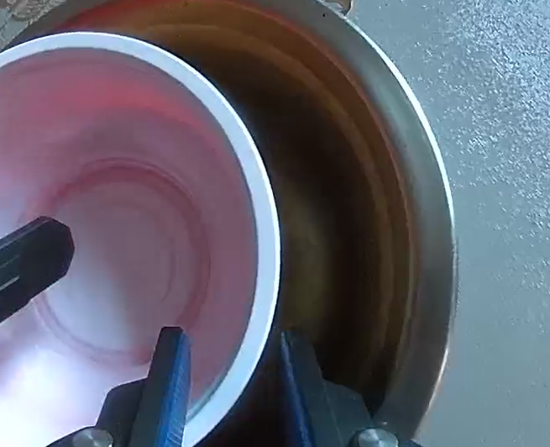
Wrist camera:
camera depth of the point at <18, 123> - 13.6 centimetres
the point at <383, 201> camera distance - 11.1 centimetres
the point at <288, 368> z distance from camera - 10.3 centimetres
